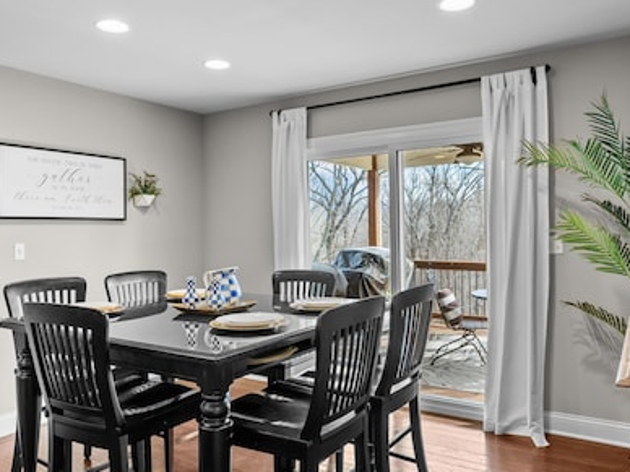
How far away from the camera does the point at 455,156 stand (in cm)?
393

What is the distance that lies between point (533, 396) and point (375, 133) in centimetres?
208

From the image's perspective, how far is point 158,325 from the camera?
7.71ft

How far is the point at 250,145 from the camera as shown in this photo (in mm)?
4848

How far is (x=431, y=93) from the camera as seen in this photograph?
12.9 ft

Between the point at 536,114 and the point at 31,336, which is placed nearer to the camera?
the point at 31,336

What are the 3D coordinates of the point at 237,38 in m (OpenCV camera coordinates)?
(-0.44, -1.13, 3.20)

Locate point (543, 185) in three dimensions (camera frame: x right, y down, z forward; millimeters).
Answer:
(1397, -309, 3447)

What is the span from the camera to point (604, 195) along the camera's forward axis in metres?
3.31

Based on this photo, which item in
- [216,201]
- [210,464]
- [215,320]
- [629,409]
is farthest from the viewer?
[216,201]

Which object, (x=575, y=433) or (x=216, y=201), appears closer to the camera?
(x=575, y=433)

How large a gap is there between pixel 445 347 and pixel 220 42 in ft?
8.66

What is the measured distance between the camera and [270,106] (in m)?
4.73

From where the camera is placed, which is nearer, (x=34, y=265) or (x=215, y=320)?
(x=215, y=320)

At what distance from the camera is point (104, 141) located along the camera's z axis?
4.25 metres

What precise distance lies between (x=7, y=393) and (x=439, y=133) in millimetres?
3359

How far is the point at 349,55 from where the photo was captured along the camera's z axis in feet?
11.6

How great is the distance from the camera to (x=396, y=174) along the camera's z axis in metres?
4.12

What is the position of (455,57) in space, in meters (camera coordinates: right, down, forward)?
(0.90, -1.15, 3.61)

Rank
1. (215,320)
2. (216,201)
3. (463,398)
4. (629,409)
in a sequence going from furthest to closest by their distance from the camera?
(216,201) → (463,398) → (629,409) → (215,320)

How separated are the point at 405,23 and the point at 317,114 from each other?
5.04 ft

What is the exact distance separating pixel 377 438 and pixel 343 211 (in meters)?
2.37

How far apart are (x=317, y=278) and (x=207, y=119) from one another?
2.37m
